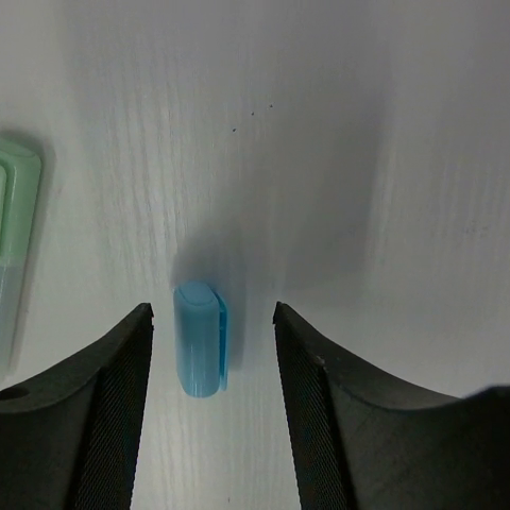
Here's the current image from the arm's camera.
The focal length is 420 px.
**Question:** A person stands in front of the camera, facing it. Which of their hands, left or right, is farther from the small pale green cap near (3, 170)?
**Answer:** left

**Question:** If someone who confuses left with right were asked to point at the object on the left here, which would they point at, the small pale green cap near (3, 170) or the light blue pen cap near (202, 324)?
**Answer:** the light blue pen cap

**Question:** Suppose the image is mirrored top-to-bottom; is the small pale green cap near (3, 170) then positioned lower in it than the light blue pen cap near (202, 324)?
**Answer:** yes

